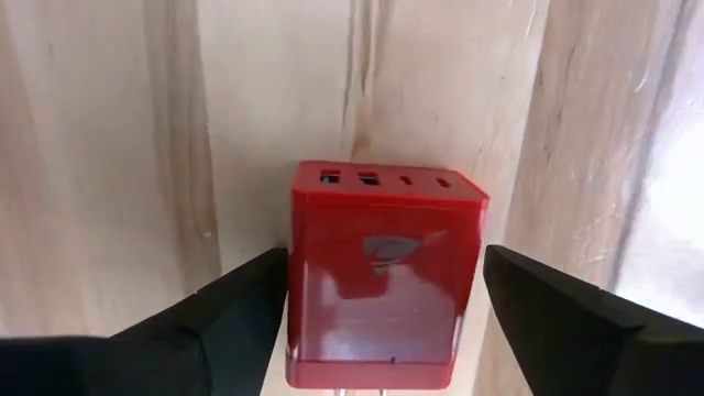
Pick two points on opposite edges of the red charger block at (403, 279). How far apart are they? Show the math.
True span ≈ 4.3 cm
Opposite edges: (289, 274), (472, 282)
Span in the image = √((472 - 289)² + (282 - 274)²) = 183 px
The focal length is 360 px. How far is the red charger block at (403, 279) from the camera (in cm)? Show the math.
Depth = focal length × true span / span in the image = 360 × 4.3 / 183 = 8.5 cm
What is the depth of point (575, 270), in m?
0.110
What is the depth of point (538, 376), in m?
0.081
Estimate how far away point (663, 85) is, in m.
0.092
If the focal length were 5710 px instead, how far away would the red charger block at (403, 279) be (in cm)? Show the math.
Depth = focal length × true span / span in the image = 5710 × 4.3 / 183 = 134.2 cm
